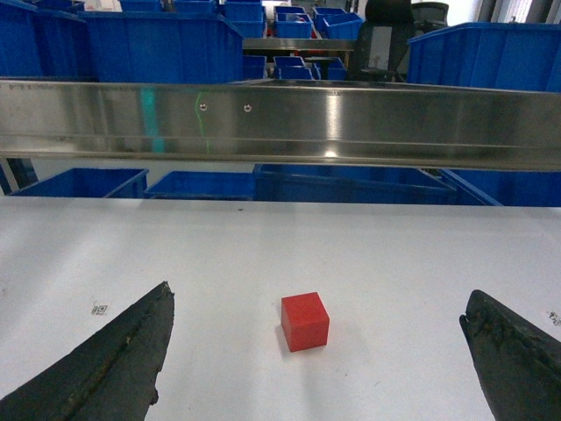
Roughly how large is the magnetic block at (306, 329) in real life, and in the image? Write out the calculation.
Actual size ≈ 4.8 cm
Opposite edges: (300, 295), (310, 348)
Size in the image = √((310 - 300)² + (348 - 295)²) = 54 px
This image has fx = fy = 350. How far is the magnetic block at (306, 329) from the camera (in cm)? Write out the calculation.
Distance = focal length · actual size / size in the image = 350 · 4.8 / 54 = 31.1 cm
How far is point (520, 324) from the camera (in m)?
0.08
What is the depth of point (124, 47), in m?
0.88
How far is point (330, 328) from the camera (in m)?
0.34
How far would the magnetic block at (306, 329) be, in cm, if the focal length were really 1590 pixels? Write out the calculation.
Distance = focal length · actual size / size in the image = 1590 · 4.8 / 54 = 141.3 cm
